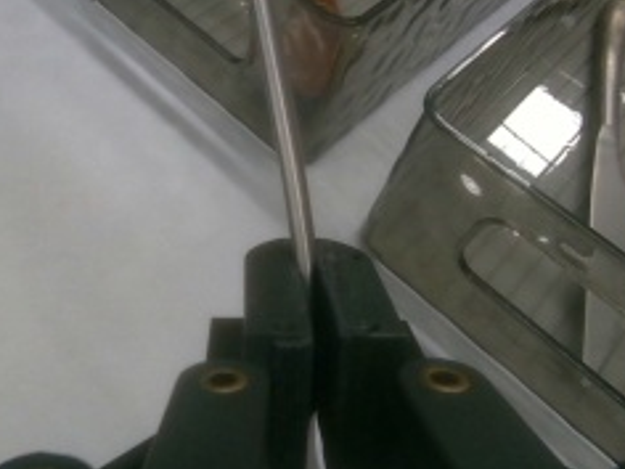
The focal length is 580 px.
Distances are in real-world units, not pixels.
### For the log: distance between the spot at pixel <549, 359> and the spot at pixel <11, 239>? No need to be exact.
Roughly 7 in.

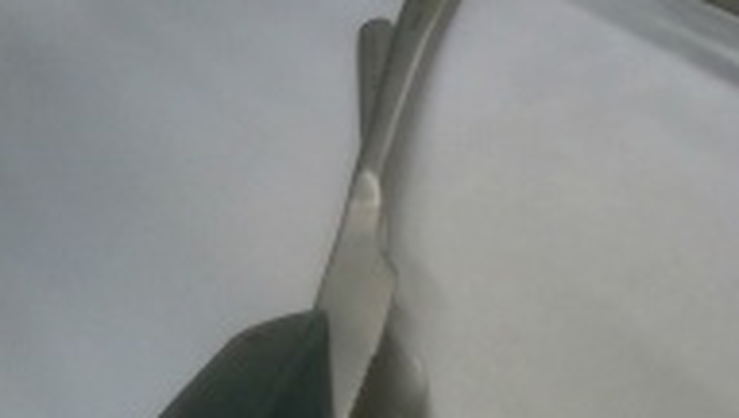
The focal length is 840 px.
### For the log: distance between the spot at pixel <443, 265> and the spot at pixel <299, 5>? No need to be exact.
Roughly 5 in.

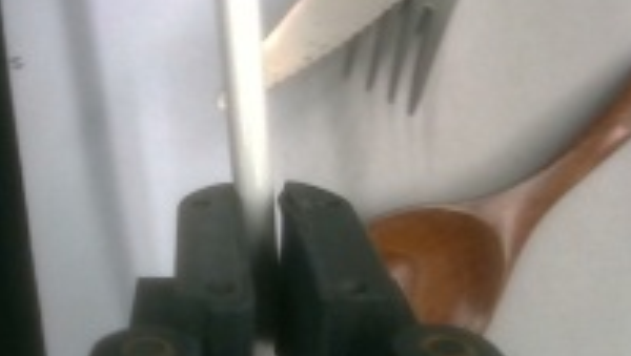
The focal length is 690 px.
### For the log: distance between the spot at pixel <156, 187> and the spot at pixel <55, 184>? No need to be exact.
Roughly 1 in.

